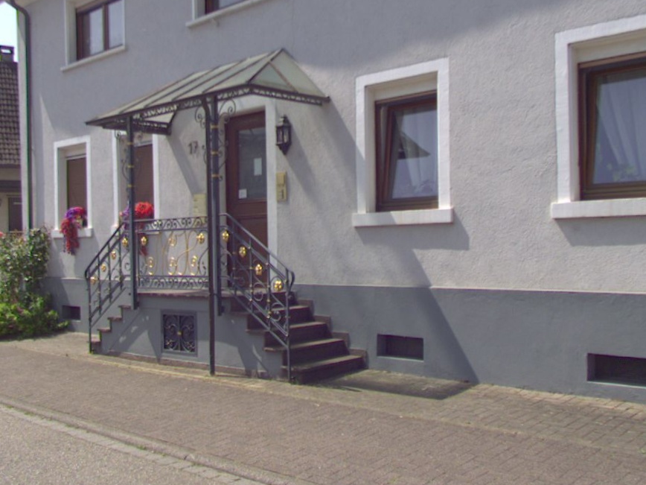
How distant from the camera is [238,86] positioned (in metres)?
7.57

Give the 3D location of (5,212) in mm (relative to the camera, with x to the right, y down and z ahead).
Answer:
(-11779, -1083, 26779)

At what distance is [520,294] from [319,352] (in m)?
2.24

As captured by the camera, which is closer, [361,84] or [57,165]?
[361,84]

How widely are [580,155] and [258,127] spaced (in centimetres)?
422

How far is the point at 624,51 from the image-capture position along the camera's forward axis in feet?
22.1

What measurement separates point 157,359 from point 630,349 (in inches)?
210

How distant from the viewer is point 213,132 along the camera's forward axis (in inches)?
390

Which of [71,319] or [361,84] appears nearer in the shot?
[361,84]

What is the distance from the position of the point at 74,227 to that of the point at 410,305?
672 cm

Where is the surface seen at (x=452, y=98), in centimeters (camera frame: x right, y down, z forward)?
(129, -140, 756)

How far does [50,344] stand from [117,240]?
2.73m

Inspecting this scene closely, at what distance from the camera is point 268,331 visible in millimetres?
7811

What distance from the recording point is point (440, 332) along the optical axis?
759 cm

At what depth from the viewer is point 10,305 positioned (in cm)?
1205

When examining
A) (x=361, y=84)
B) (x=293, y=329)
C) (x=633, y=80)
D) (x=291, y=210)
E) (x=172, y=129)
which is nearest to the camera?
(x=633, y=80)

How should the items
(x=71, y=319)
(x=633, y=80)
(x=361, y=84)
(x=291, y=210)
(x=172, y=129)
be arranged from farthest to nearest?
(x=71, y=319) → (x=172, y=129) → (x=291, y=210) → (x=361, y=84) → (x=633, y=80)

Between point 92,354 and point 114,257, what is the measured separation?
193cm

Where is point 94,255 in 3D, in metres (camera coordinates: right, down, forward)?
(-3.74, 0.21, 11.86)

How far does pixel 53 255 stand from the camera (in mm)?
12673

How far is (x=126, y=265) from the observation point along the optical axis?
11251 mm

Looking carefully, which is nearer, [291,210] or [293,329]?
[293,329]

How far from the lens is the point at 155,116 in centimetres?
891
